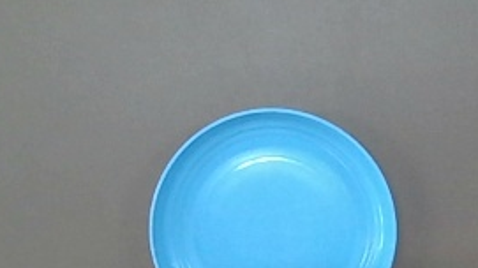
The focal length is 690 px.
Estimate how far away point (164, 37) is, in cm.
55.0
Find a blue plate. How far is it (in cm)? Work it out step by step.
Location: (274, 217)
Edges: (150, 230), (395, 230)
Apparent size = 395 - 150 = 245 px
Real size ≈ 19.7 cm
Distance from the camera = focal length · real size / apparent size = 690 · 19.7 / 245 = 55.5 cm
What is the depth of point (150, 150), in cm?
56.3
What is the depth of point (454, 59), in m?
0.550
